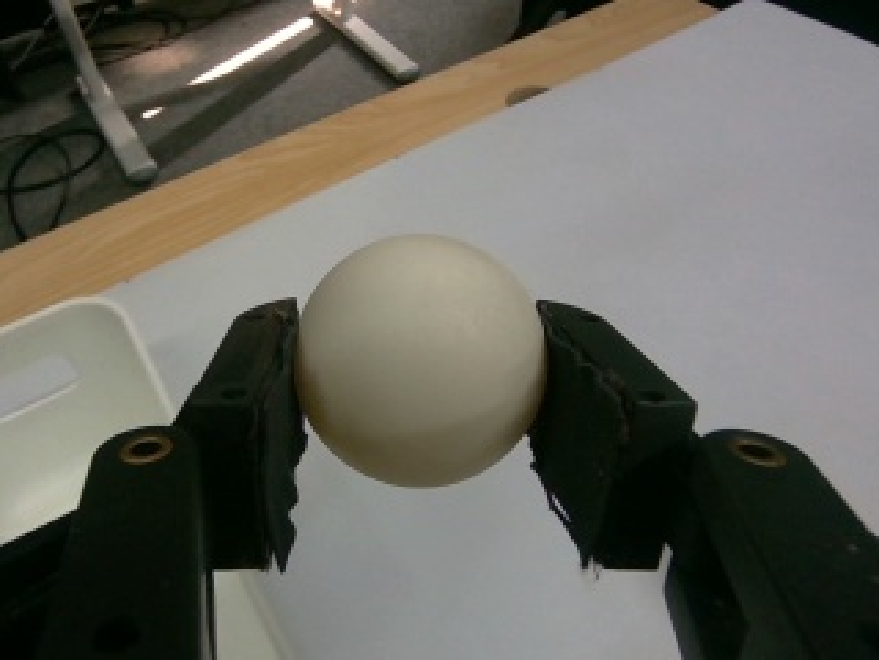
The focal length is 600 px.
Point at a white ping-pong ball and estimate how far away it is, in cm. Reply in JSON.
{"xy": [418, 347], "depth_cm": 8.5}
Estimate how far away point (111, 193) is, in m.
1.39
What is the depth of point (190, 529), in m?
0.06
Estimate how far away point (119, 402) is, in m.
0.27
